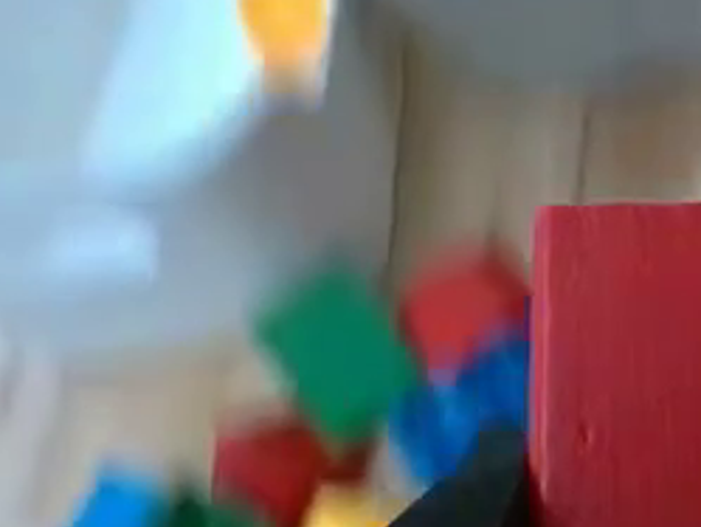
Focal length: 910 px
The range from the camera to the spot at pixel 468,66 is 27.9 centimeters.
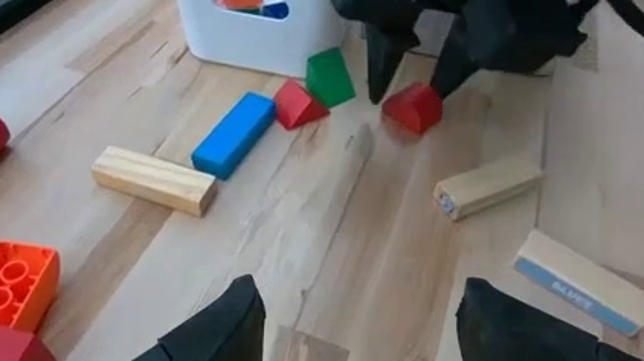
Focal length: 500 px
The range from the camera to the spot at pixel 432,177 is 35.0 centimeters.
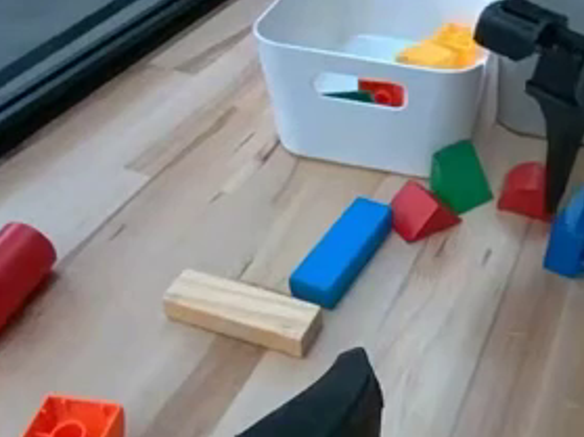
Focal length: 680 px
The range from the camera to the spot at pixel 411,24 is 56.9 centimeters.
